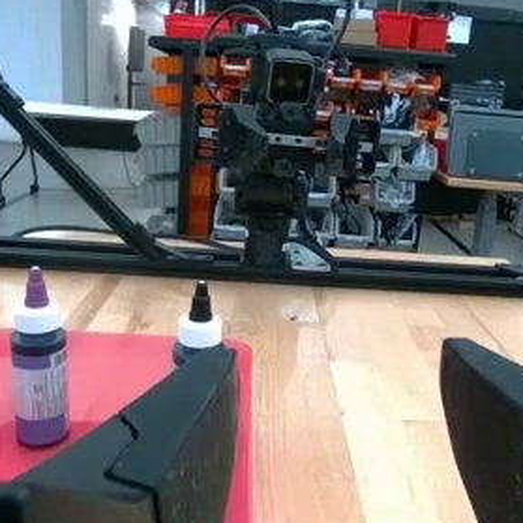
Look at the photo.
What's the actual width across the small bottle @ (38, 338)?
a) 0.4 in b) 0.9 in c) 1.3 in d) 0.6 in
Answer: c)
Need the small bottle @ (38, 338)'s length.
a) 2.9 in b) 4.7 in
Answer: b)
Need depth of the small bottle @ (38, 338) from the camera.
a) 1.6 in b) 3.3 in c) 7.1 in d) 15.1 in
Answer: d)
